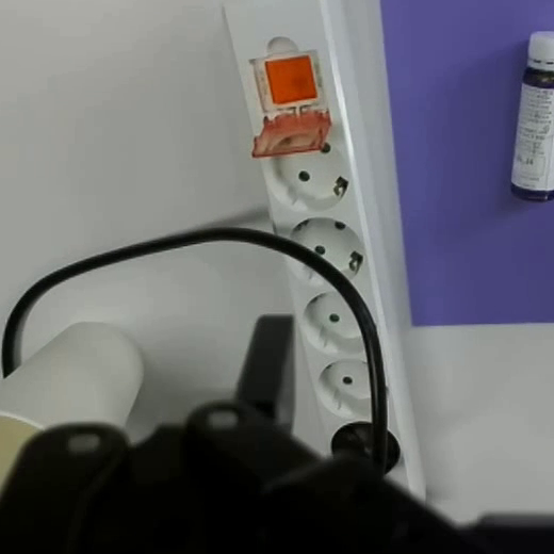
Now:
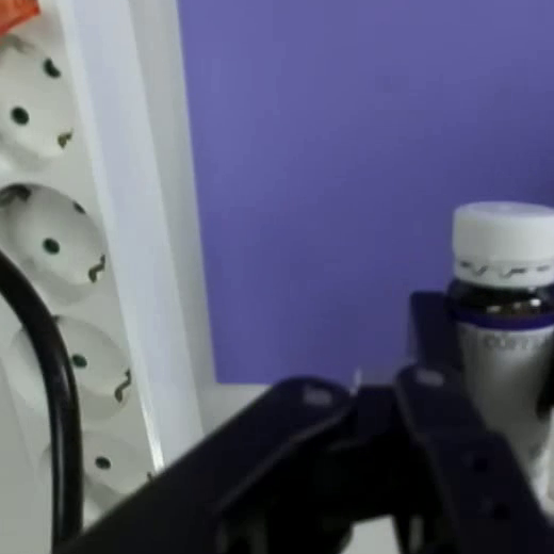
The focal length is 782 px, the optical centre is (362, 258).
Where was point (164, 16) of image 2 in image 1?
[382, 109]
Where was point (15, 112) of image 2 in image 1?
[301, 174]
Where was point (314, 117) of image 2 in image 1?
[473, 160]
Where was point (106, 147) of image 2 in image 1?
[363, 192]
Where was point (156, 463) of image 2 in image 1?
[388, 376]
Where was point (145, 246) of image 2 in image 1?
[375, 245]
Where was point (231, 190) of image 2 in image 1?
[422, 206]
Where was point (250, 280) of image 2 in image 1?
[433, 260]
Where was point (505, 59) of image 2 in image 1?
out of view
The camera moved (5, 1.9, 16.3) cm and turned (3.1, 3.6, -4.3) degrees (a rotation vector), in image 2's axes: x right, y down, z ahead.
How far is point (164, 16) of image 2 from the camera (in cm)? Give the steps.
Match in image 1: (382, 109)
Lens distortion: small
With the camera's turn undone = (382, 109) rotated by (-3.1, -3.6, 4.3) degrees = (342, 152)
Disparity in x = 342 − 164 = 178 px
Pixels from centre = 342 − 362 = -20 px
Depth = (focal length × move right − pixels from centre × move ahead) / disparity = (782 × 5 − (-20) × 16.3) / 178 = (3910 − (-326)) / 178 = 4236 / 178 = 23.8 cm
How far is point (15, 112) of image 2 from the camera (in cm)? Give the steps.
Match in image 1: (301, 174)
Lens distortion: small
With the camera's turn undone = (301, 174) rotated by (-3.1, -3.6, 4.3) degrees = (257, 210)
Disparity in x = 257 − 15 = 242 px
Pixels from centre = 257 − 362 = -105 px
Depth = (focal length × move right − pixels from centre × move ahead) / disparity = (782 × 5 − (-105) × 16.3) / 242 = (3910 − (-1711.5)) / 242 = 5621.5 / 242 = 23.2 cm
